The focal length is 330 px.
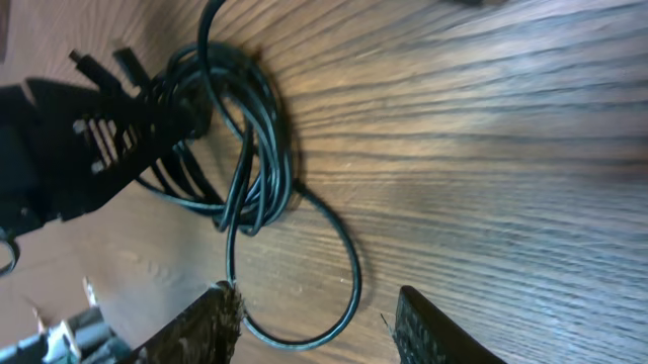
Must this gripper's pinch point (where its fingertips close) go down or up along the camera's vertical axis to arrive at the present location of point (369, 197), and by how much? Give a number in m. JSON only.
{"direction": "up", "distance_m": 0.026}

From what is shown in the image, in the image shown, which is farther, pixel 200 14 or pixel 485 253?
pixel 200 14

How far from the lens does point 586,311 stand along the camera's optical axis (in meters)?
0.114

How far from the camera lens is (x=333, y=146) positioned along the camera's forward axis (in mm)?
167

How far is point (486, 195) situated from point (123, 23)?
31.4 centimetres

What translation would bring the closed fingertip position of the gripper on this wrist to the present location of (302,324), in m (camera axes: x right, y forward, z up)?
(-0.013, 0.139, -0.068)

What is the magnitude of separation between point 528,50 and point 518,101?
1.6cm

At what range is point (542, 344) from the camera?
0.127 meters

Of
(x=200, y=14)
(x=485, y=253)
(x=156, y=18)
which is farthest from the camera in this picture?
(x=156, y=18)

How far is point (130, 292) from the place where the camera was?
0.546m

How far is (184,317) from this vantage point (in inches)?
2.71

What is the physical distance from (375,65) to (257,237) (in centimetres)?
15.0

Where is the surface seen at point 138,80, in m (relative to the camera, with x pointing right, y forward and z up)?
(-0.126, 0.225, 0.069)

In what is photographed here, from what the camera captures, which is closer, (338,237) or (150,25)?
(338,237)

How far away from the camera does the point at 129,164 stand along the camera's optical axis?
0.596 feet

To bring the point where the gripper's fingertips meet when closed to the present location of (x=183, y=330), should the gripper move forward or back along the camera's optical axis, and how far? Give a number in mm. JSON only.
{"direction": "back", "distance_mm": 31}

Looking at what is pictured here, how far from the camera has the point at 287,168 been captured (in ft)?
0.599

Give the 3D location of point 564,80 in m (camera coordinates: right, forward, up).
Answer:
(0.074, 0.099, 0.031)

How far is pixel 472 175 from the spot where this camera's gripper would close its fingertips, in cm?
7.6

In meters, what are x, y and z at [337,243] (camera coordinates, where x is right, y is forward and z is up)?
(0.009, 0.185, -0.035)

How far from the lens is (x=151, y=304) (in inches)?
18.96

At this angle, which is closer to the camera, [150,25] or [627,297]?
[627,297]

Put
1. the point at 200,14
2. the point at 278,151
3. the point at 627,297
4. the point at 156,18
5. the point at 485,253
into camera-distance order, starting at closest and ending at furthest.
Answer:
the point at 627,297 < the point at 485,253 < the point at 278,151 < the point at 200,14 < the point at 156,18

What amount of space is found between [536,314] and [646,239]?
47 mm

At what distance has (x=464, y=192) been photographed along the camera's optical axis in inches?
5.12

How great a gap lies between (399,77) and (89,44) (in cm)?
36.4

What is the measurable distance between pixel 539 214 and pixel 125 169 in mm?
196
